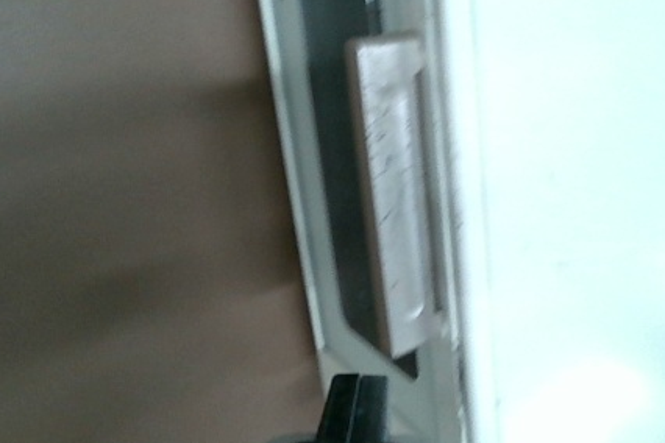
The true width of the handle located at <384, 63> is 0.026 m.
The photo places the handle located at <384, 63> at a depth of 0.227 m.
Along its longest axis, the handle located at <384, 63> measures 0.134 m.
